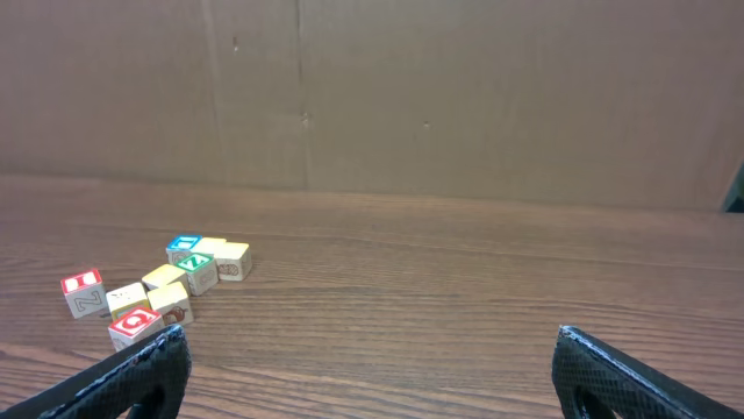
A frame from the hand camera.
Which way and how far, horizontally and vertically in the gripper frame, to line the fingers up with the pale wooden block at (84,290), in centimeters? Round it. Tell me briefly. The gripper should go 27 centimetres left and 15 centimetres down.
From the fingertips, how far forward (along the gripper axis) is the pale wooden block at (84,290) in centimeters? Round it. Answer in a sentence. The forward offset of the pale wooden block at (84,290) from the gripper's fingertips along the gripper's axis is 22 centimetres.
